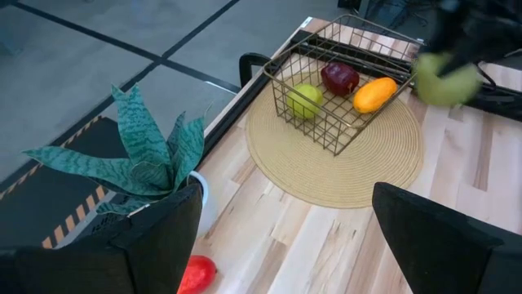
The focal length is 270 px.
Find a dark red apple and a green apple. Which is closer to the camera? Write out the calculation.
Dark red apple: at (339, 76), depth ≈ 58.0 cm
Green apple: at (449, 91), depth ≈ 36.6 cm
Depths: 36.6 < 58.0
Closer: green apple
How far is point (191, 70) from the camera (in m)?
2.141
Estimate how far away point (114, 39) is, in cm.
245.4
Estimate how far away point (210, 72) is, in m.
2.120
